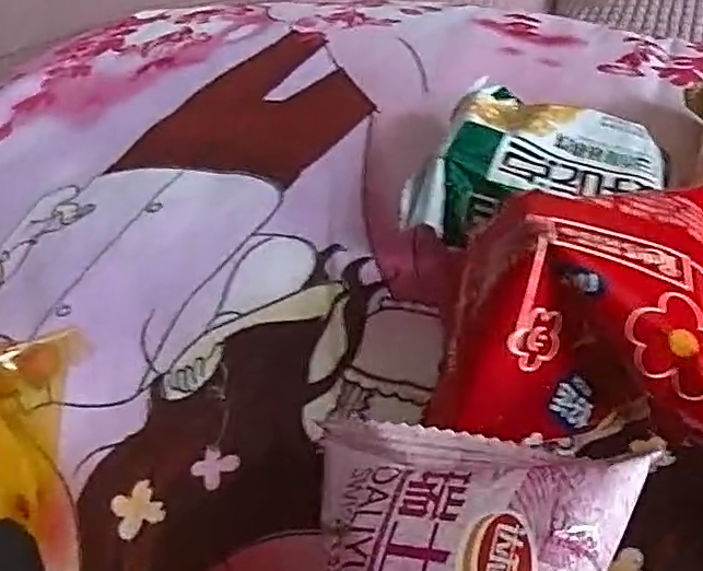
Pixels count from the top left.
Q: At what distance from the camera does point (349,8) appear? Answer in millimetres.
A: About 327 millimetres.
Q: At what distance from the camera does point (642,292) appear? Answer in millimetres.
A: About 110 millimetres.
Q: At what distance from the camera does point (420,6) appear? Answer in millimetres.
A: About 323 millimetres.
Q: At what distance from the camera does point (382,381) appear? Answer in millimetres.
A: About 159 millimetres.
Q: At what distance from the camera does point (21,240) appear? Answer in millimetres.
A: About 218 millimetres.
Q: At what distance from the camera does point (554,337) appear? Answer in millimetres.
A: About 126 millimetres.
